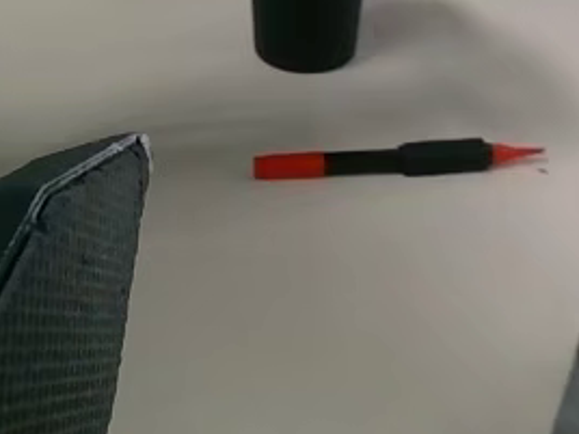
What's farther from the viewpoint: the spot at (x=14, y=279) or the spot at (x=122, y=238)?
The spot at (x=122, y=238).
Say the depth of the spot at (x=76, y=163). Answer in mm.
The depth is 86 millimetres.
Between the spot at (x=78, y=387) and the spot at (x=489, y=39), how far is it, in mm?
About 471 millimetres.
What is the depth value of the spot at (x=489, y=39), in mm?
Roughly 512 millimetres from the viewpoint.
